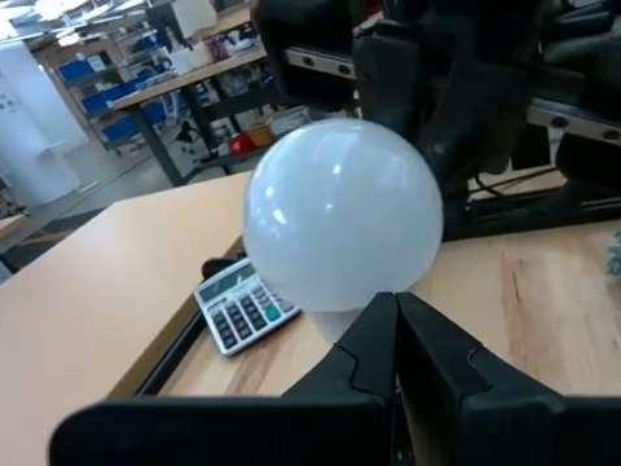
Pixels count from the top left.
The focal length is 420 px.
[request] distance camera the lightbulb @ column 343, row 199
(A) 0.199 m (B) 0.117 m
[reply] B
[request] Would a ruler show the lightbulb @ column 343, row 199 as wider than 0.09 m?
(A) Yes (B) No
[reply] B
